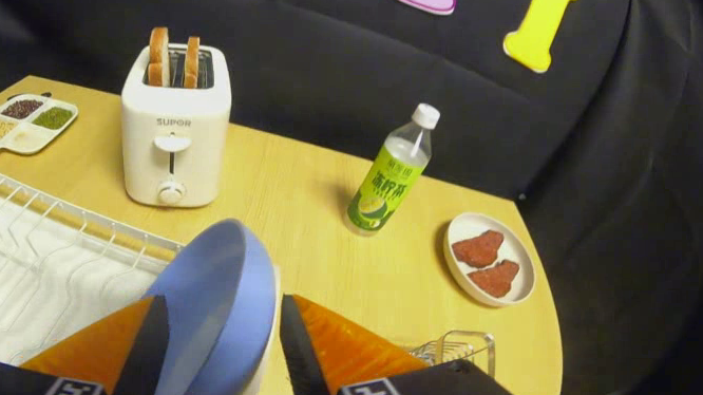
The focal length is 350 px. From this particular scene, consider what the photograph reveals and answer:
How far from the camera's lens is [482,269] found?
519mm

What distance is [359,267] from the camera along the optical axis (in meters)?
0.459

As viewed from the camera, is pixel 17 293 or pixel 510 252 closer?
pixel 17 293

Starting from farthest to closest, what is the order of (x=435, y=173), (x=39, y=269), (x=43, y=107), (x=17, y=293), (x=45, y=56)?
(x=435, y=173)
(x=45, y=56)
(x=43, y=107)
(x=39, y=269)
(x=17, y=293)

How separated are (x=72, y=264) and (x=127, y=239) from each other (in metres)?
0.077

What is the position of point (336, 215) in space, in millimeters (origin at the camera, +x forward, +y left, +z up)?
(517, 22, -31)

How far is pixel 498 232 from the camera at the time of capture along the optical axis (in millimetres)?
605

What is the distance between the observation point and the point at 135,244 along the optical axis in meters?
0.335

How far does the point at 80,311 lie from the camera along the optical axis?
0.806ft

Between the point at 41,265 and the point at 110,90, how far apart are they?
0.474 m

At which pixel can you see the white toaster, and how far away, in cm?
[175, 131], 31.5 cm

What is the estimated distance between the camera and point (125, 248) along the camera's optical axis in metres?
0.315

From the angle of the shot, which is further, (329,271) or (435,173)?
(435,173)

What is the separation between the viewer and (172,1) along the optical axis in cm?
43.8

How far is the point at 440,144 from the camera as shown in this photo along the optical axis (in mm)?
770

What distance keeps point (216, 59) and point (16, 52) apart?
0.529 metres

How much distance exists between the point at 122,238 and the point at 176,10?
449 millimetres

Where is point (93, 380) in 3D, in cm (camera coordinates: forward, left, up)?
(6.1, 6.1, -6.1)
